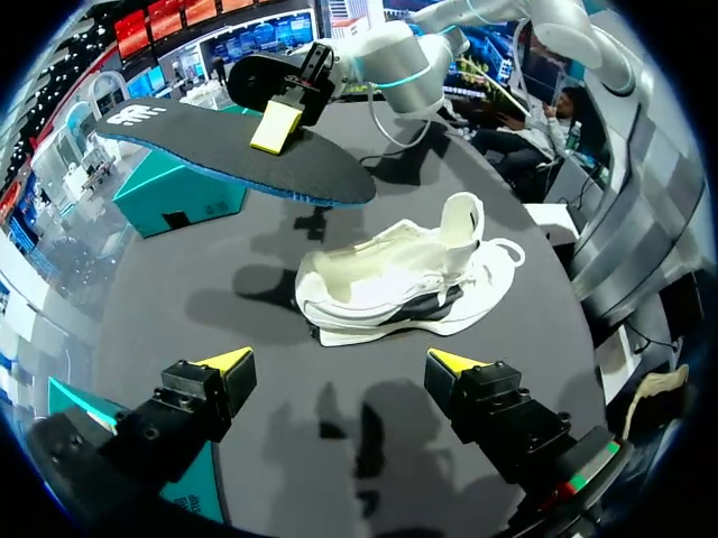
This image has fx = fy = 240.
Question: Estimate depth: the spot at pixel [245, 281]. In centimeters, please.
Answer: 34.0 cm.

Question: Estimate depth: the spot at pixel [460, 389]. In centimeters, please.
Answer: 7.2 cm.

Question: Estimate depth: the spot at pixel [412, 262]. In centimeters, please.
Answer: 27.2 cm.

